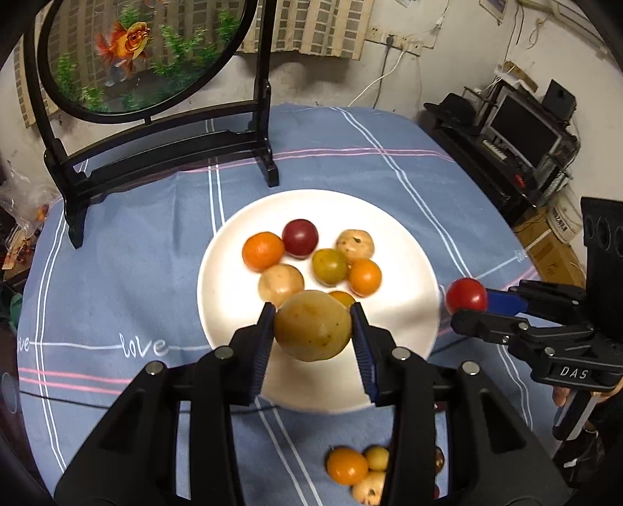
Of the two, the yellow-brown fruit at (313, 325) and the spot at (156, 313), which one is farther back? Probably the spot at (156, 313).
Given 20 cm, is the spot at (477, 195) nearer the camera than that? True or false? False.
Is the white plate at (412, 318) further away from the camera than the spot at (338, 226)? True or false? False.
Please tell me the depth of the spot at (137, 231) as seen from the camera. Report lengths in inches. It's roughly 10.3 in from the lens.
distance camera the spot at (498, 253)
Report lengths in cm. I'd estimate 32.4 cm.
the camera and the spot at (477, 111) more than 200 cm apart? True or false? False.
